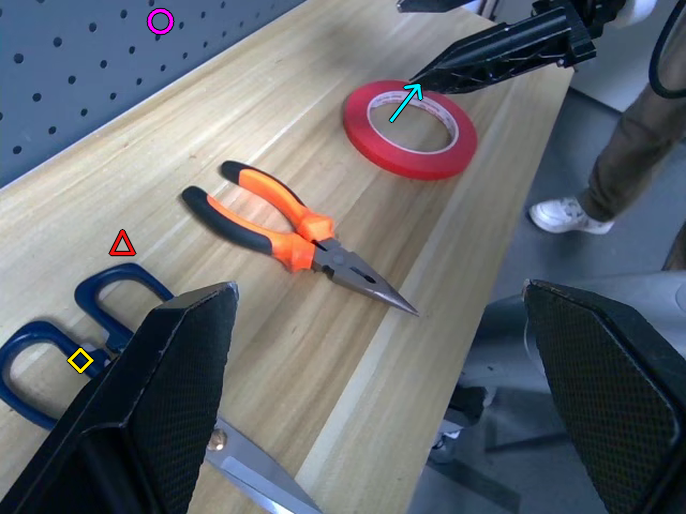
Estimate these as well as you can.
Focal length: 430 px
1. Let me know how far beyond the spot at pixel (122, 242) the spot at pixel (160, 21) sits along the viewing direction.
2.8 in
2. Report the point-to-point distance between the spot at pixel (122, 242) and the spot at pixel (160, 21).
7.4 in
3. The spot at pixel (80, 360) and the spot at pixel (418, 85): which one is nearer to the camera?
the spot at pixel (80, 360)
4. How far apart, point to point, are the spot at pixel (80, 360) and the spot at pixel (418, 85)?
10.1 in
